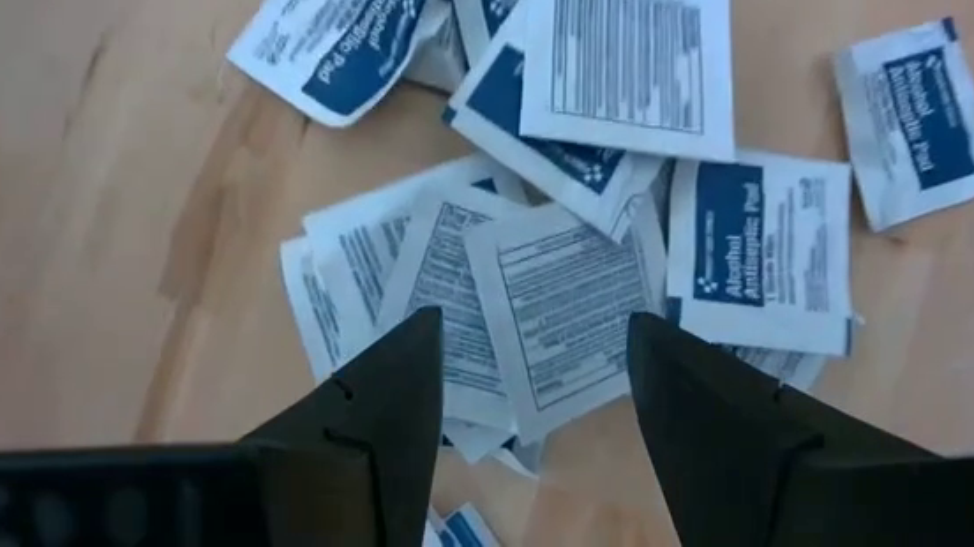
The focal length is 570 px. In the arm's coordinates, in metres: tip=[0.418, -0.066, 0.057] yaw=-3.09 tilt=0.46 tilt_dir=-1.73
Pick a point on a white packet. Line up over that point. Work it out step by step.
White packet: pixel (921, 147)
Spot straight below the gripper: (526, 328)
Gap right in the picture ≈ 0.113 m
Gap up in the picture ≈ 0.047 m
Picture right, in the arm's axes = (cos(yaw), sin(yaw)) = (cos(-3.09), sin(-3.09)) = (-0.999, -0.052)
Picture up, in the arm's axes = (-sin(yaw), cos(yaw)) = (0.052, -0.999)
Move = gap right * picture right + gap up * picture up = 0.113 * (-0.999, -0.052) + 0.047 * (0.052, -0.999) = (-0.110, -0.053) m
Target = tip + move = (0.418, -0.066) + (-0.110, -0.053) = (0.308, -0.119) m
Length of the move = sqrt((-0.110)^2 + (-0.053)^2) = 0.122 m
Already lined up (within 0.02 m)? 0.122 >= 0.02, so no
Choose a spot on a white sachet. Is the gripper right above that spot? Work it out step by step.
White sachet: pixel (629, 50)
Spot straight below the gripper: (526, 328)
Gap right in the picture ≈ 0.025 m
Gap up in the picture ≈ 0.066 m
Picture right, in the arm's axes = (cos(yaw), sin(yaw)) = (cos(-3.09), sin(-3.09)) = (-0.999, -0.052)
Picture up, in the arm's axes = (-sin(yaw), cos(yaw)) = (0.052, -0.999)
Move = gap right * picture right + gap up * picture up = 0.025 * (-0.999, -0.052) + 0.066 * (0.052, -0.999) = (-0.022, -0.067) m
Target = tip + move = (0.418, -0.066) + (-0.022, -0.067) = (0.396, -0.133) m
Length of the move = sqrt((-0.022)^2 + (-0.067)^2) = 0.071 m
Lined up (within 0.02 m)? 0.071 >= 0.02, so no
